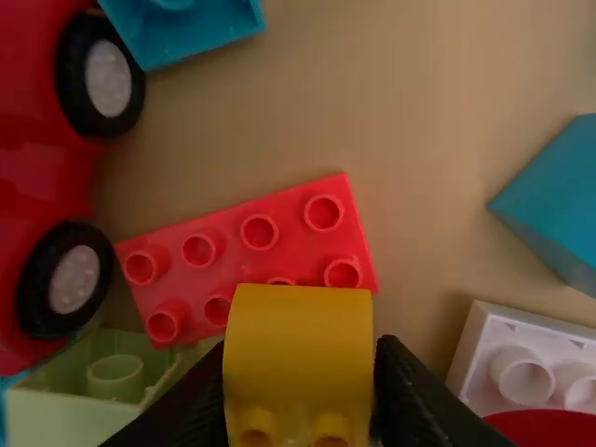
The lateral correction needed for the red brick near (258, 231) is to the left.
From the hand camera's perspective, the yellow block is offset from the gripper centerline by 1.5 cm up.
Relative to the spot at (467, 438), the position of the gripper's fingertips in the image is higher.
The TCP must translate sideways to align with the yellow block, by 0.2 cm left.
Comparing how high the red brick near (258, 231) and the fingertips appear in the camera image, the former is higher.
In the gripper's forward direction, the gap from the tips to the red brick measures 1.0 cm.
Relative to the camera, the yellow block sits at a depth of 7.7 cm.
